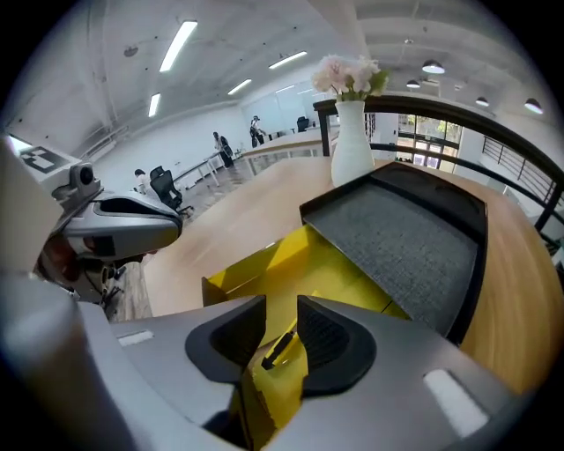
Is point (x=167, y=166) more distant from the camera than 1900 millimetres?
1. No
2. Yes
-> 2
Is point (x=274, y=288) more distant from the camera than 100 millimetres?
1. Yes
2. No
-> 1
Is point (x=231, y=193) more distant from the camera than 300 millimetres?
1. No
2. Yes
-> 2
Is point (x=266, y=244) more distant from the camera than 450 millimetres?
1. No
2. Yes
-> 1
Is point (x=219, y=246) more distant from the camera than 110 millimetres?
1. Yes
2. No
-> 1
